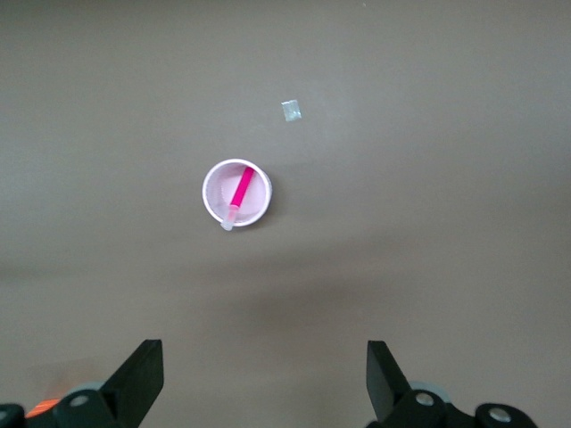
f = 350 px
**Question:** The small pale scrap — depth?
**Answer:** ~53.0 cm

